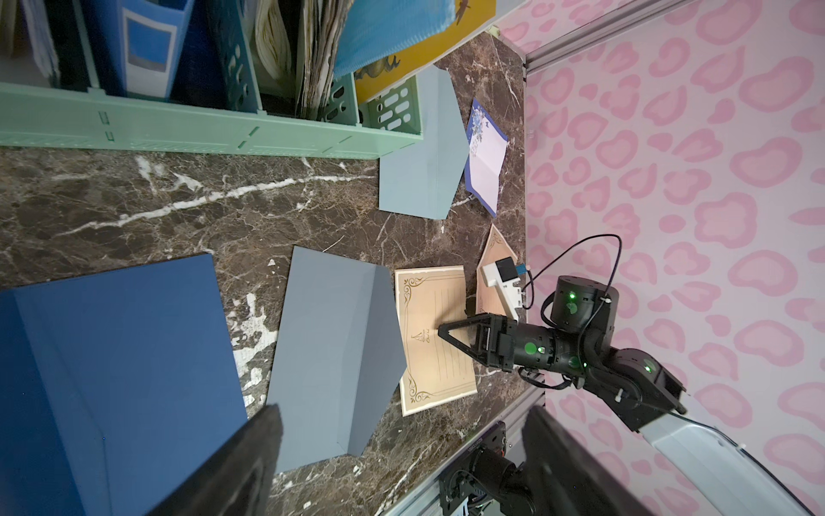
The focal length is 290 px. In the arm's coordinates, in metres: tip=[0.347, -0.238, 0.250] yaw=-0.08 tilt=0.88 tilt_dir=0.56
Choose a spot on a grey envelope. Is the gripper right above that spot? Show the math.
Grey envelope: pixel (339, 364)
Where the gripper would land: (223, 319)
Offset right in the image ≈ 0.120 m
Offset up in the image ≈ -0.067 m
Image right, in the arm's axes = (cos(yaw), sin(yaw)) = (cos(-0.08), sin(-0.08)) = (0.997, -0.080)
Image up, in the arm's axes = (-sin(yaw), cos(yaw)) = (0.080, 0.997)
Move = offset right * image right + offset up * image up = 0.120 * (0.997, -0.080) + (-0.067) * (0.080, 0.997) = (0.114, -0.076) m
New position = tip + move = (0.347, -0.238) + (0.114, -0.076) = (0.461, -0.314) m
Length of the move = sqrt(0.114^2 + (-0.076)^2) = 0.137 m
Lined up (within 0.02 m)? 0.137 >= 0.02, so no
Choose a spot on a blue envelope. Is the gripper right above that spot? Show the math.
Blue envelope: pixel (419, 173)
Where the gripper would land: (223, 319)
Offset right in the image ≈ 0.241 m
Offset up in the image ≈ 0.167 m
Image right, in the arm's axes = (cos(yaw), sin(yaw)) = (cos(-0.08), sin(-0.08)) = (0.997, -0.080)
Image up, in the arm's axes = (-sin(yaw), cos(yaw)) = (0.080, 0.997)
Move = offset right * image right + offset up * image up = 0.241 * (0.997, -0.080) + 0.167 * (0.080, 0.997) = (0.254, 0.147) m
New position = tip + move = (0.347, -0.238) + (0.254, 0.147) = (0.601, -0.091) m
Length of the move = sqrt(0.254^2 + 0.147^2) = 0.293 m
Lined up (within 0.02 m)? 0.293 >= 0.02, so no
